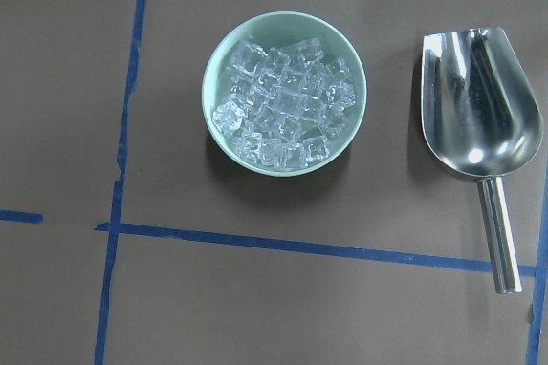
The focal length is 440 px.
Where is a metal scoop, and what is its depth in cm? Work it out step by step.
Pixel: (483, 123)
Edges: (452, 171), (541, 137)
Size in the image = √((541 − 452)² + (171 − 137)²) = 95 px
Real size ≈ 7.7 cm
Depth = focal length × real size / size in the image = 440 × 7.7 / 95 = 35.7 cm
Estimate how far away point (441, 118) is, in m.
0.390
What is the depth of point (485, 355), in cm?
40.6
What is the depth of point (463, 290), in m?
0.408
